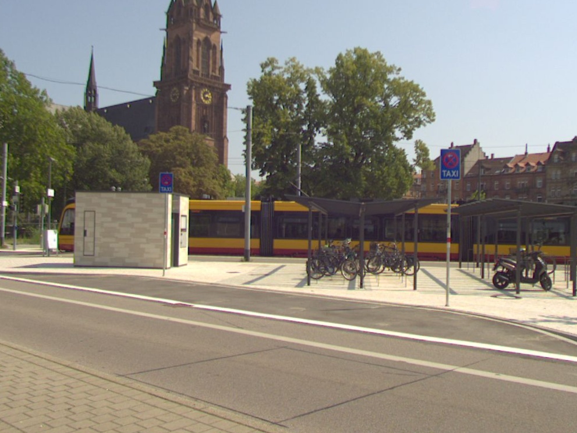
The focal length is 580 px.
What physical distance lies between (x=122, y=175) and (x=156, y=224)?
56411 mm

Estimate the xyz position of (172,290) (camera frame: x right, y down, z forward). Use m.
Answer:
(-2.93, 1.83, 14.78)

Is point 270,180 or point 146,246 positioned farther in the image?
point 270,180

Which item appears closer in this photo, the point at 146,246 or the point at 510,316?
the point at 510,316

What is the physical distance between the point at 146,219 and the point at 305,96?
48.1 metres

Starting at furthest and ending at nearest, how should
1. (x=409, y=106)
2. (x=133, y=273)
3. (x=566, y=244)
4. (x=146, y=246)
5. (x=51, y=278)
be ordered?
1. (x=409, y=106)
2. (x=566, y=244)
3. (x=146, y=246)
4. (x=133, y=273)
5. (x=51, y=278)

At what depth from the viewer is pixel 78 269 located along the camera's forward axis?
21270 millimetres

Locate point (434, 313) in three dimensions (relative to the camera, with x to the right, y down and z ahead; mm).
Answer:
(2762, 1770, 10965)

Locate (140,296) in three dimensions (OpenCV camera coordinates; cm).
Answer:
(-339, 178, 1337)

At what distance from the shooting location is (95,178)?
71.4 metres

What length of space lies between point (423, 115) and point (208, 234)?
33892mm

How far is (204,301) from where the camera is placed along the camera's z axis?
1279cm

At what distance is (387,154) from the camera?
6212cm

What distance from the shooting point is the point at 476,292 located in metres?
16.2

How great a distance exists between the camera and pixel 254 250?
33.1 meters

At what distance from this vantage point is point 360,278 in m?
19.7

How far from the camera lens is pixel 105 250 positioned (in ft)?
72.5

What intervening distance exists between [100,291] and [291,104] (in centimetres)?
5520

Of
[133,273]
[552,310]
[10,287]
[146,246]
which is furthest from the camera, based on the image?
[146,246]

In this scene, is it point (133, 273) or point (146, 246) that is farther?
point (146, 246)

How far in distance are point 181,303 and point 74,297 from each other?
8.80 feet

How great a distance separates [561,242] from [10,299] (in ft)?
91.4

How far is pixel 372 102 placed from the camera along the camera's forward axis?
6118cm
